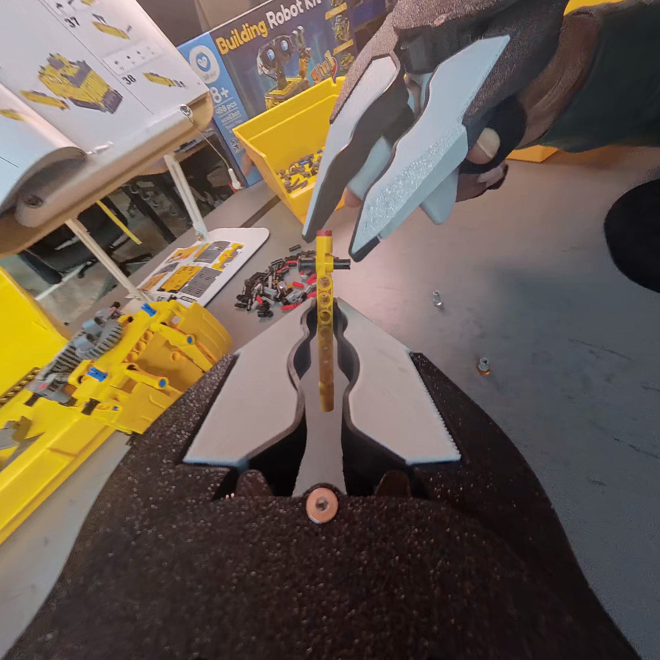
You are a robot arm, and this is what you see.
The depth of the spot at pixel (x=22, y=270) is 115.8 inches.
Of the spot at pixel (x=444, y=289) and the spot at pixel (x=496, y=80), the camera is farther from the spot at pixel (x=444, y=289).
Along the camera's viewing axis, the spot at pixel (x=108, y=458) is 9.8 inches out.
